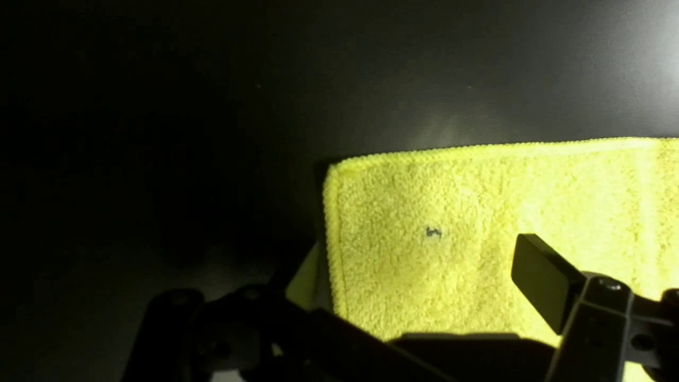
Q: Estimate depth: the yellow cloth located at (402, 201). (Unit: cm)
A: 16.1 centimeters
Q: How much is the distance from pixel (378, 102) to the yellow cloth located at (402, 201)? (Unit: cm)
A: 4.2 centimeters
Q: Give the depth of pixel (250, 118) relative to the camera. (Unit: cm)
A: 14.0 centimeters
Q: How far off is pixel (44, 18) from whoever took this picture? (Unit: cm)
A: 11.7 centimeters
